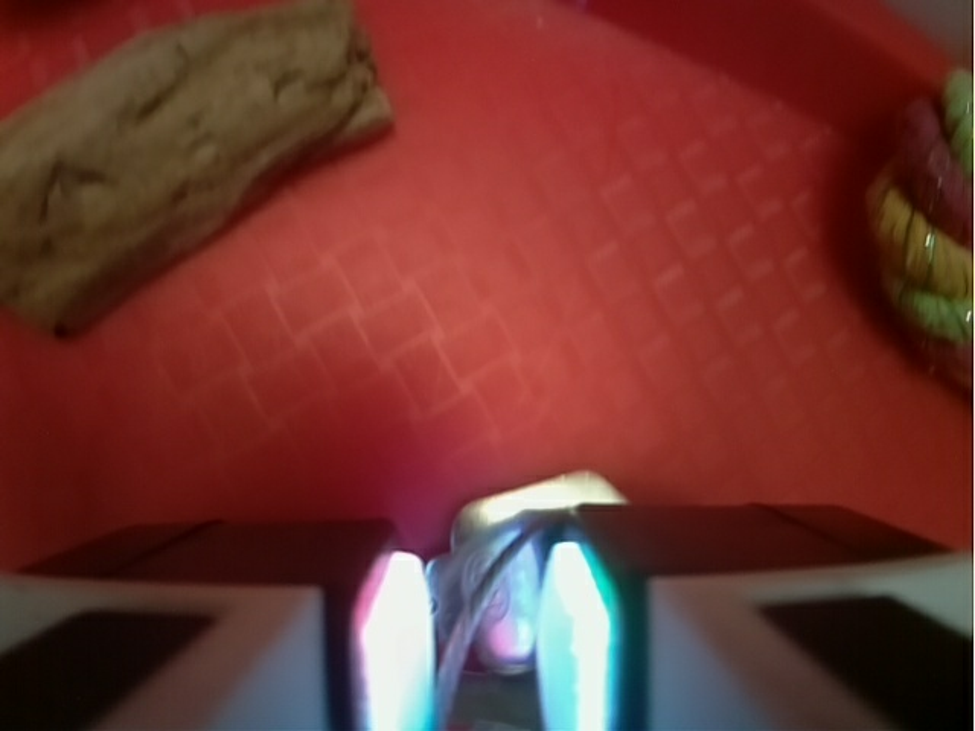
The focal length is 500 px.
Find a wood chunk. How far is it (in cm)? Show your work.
Position in the image: (133, 160)
Edge pixels: (110, 55), (222, 226)
Apparent span = √((222 − 110)² + (226 − 55)²) = 204 px
Actual span ≈ 2.2 cm
Distance from the camera = focal length × actual span / apparent span = 500 × 2.2 / 204 = 5.4 cm
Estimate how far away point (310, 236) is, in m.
0.068
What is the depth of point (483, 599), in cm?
6.5
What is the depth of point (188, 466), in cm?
6.3
